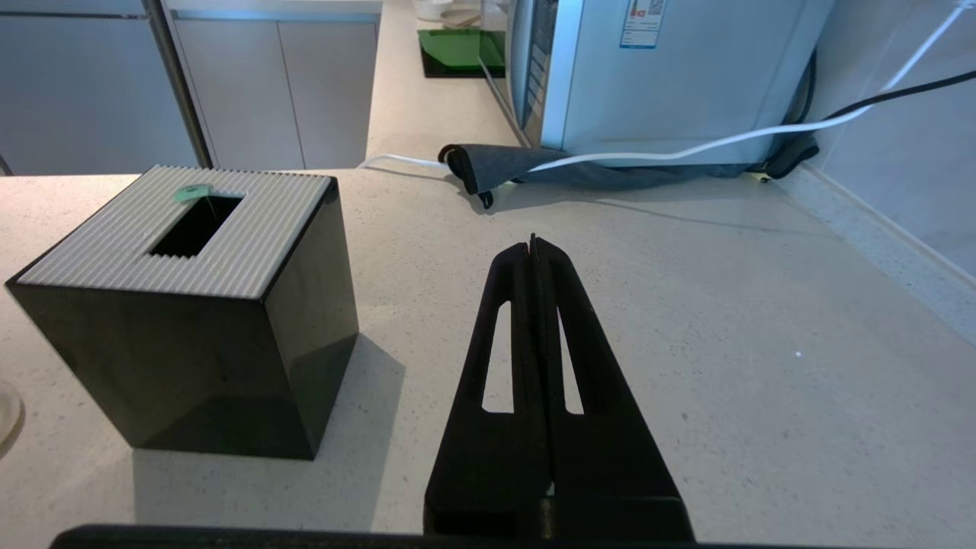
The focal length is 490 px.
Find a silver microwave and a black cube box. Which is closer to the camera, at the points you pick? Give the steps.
Silver microwave: pixel (642, 75), depth ≈ 57.2 cm
Black cube box: pixel (187, 300), depth ≈ 24.3 cm
Comparison: 24.3 < 57.2
Answer: black cube box
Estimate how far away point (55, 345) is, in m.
0.268
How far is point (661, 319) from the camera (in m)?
0.459
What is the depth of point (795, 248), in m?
0.561
